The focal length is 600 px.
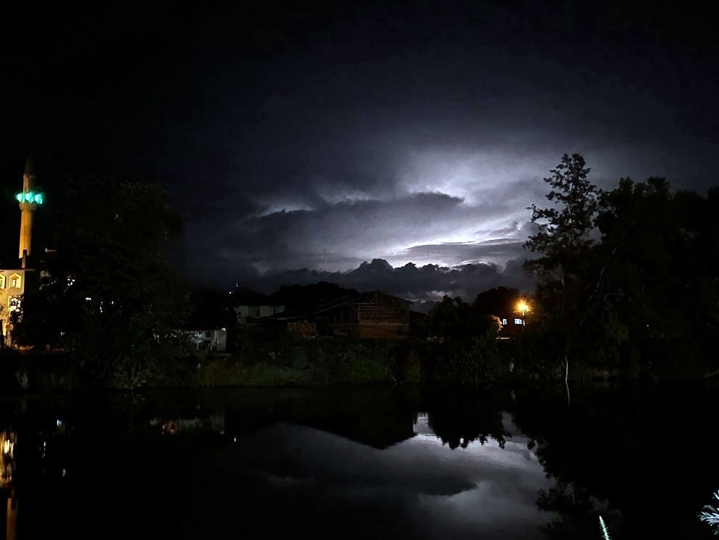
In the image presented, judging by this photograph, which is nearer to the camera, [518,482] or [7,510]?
[7,510]

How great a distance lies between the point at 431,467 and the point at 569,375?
23.9 metres

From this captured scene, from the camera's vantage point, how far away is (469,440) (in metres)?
19.3

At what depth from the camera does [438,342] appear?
37.8 meters

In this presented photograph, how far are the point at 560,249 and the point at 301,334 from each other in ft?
73.8

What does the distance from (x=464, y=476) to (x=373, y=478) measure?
2.21 meters

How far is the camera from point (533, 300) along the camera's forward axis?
2972 cm

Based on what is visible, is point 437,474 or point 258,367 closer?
point 437,474

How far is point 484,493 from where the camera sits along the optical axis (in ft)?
42.4

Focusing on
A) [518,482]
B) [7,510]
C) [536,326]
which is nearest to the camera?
[7,510]

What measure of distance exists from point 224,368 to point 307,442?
576 inches

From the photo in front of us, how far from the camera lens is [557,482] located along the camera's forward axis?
14132 mm

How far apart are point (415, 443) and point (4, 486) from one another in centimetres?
1110

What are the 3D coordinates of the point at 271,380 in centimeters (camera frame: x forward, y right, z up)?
(3225, -470, -595)

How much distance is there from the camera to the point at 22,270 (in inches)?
1589

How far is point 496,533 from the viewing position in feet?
33.8

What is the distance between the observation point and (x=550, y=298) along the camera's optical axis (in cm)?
2851

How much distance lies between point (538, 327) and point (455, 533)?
68.3 ft

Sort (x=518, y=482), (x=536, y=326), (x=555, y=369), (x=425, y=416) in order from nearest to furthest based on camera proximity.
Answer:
1. (x=518, y=482)
2. (x=425, y=416)
3. (x=536, y=326)
4. (x=555, y=369)

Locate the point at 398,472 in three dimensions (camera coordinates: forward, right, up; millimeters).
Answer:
(14551, 923, -4813)

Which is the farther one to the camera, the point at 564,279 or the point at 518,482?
the point at 564,279

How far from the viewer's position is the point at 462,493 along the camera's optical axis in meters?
13.0

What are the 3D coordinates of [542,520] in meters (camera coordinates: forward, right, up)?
(11.11, 3.26, -4.47)
